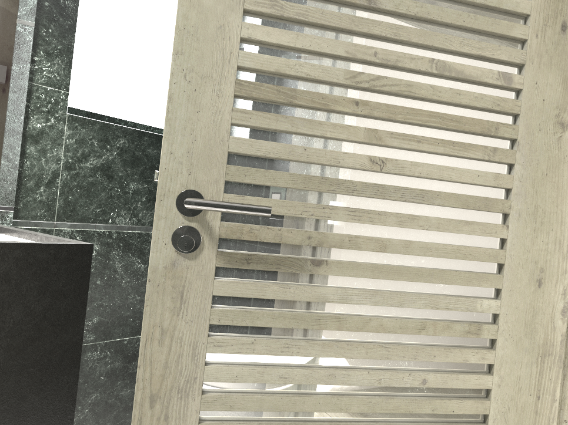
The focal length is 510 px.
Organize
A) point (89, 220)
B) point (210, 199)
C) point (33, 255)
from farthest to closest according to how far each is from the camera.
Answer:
point (89, 220) > point (33, 255) > point (210, 199)

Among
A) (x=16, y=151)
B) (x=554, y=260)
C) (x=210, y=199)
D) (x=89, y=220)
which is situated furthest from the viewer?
(x=89, y=220)

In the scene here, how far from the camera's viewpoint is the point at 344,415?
1253 millimetres

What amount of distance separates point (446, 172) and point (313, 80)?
400 millimetres

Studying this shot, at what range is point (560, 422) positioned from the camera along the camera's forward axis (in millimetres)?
1307

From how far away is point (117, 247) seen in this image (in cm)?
258

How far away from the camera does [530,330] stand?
1.28m

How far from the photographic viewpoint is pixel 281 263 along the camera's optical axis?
47.8 inches

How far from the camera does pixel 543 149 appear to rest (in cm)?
127

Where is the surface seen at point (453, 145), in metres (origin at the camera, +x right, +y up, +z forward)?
(0.43, 0.17, 1.25)

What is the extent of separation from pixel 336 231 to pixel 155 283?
16.7 inches

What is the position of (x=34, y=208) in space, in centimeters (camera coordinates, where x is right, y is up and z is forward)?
(-101, 2, 229)

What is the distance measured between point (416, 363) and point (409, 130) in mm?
590

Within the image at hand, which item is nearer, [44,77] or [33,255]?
[33,255]

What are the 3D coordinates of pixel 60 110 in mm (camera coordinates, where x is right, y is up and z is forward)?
(-927, 432, 2333)

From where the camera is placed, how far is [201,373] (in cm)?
120

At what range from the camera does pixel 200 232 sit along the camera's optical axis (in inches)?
47.0

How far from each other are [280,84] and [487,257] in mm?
673

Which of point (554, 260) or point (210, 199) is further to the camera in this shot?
point (554, 260)

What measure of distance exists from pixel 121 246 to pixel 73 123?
60 cm

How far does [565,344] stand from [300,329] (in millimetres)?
736

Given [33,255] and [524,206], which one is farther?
[33,255]

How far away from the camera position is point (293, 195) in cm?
123
